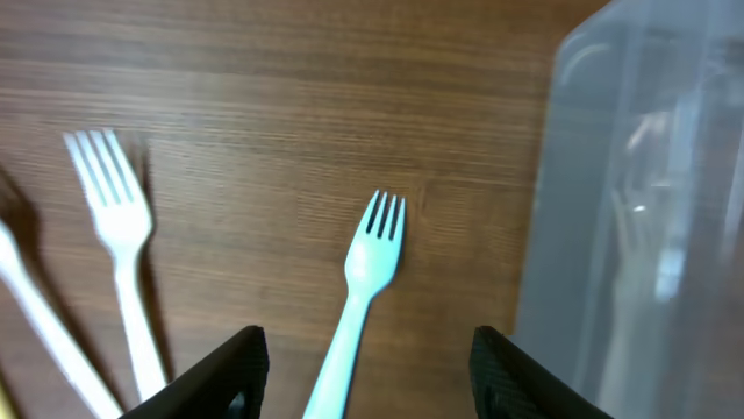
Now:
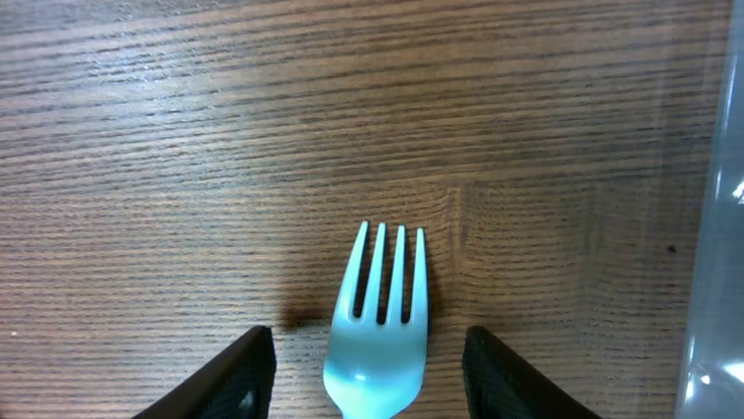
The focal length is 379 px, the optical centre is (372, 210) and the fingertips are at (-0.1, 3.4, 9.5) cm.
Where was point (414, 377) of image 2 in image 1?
[389, 270]
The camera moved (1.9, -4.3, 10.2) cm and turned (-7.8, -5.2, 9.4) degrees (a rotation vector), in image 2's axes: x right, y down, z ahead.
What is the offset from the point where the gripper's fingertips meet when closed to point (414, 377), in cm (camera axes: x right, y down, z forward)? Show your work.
Same point in image 1: (389, 270)
Lens distortion: small
Without the rotation = (389, 270) rotated by (7.8, 5.2, -9.4) degrees = (429, 212)
Disparity in y = 212 - 377 = -165 px
Pixels from centre = 212 - 210 = 2 px
Depth = (focal length * move down - pixels from centre * move ahead) / disparity = (379 * (-4.3) - 2 * 10.2) / (-165) = (-1629.7 - 20.4) / (-165) = -1650.1 / (-165) = 10.0 cm
Right of the camera = (x - centre x) * depth / focal length = (414 - 372) * 10.0 / 379 = 1.1 cm
Down from the camera = (y - centre y) * depth / focal length = (377 - 210) * 10.0 / 379 = 4.4 cm
From the fingertips = (right, down, depth) - fingertips = (1.1, 4.4, 10.0) - (-0.1, 3.4, 9.5) = (1.2, 1.0, 0.5) cm
If I closed now, would that point be between the fingertips? maybe
